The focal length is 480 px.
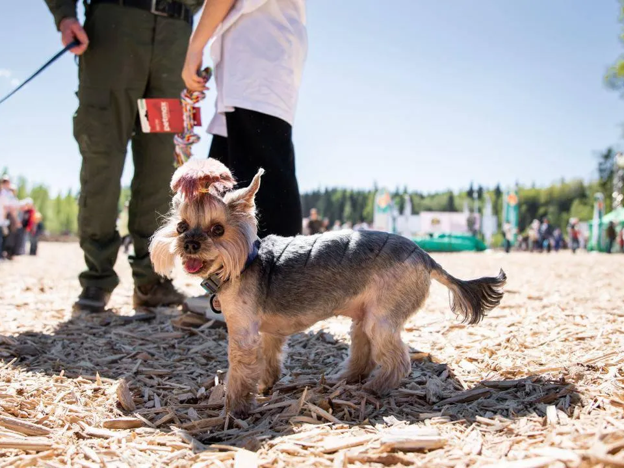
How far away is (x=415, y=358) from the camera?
10.7ft

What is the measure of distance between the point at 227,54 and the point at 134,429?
2389 millimetres

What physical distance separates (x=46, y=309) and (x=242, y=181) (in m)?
2.93

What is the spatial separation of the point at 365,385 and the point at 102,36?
11.6ft

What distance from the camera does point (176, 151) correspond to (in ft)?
12.7

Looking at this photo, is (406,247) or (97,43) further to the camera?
(97,43)

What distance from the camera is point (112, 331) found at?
375 cm

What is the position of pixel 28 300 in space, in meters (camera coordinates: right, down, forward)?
(-3.29, 0.77, 5.35)

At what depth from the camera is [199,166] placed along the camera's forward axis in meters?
2.25

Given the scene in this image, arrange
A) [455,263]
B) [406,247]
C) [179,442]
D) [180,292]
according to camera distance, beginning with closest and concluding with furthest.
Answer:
[179,442], [406,247], [180,292], [455,263]

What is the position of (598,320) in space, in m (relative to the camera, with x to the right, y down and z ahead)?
(2.36, 0.72, 4.17)

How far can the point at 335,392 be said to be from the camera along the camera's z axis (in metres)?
2.56

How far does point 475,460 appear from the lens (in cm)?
179

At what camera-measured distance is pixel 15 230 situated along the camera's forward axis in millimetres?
13896

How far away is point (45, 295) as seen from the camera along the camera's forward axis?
584 centimetres

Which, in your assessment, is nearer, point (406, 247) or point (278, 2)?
point (406, 247)

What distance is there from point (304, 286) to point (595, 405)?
55.9 inches

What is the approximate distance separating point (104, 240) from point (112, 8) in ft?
6.68

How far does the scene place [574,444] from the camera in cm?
179

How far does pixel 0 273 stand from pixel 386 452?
9.42 meters

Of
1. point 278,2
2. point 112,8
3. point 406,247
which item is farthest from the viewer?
point 112,8

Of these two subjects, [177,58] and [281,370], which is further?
[177,58]

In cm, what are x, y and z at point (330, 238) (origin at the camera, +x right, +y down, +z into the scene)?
(10, 3, 268)
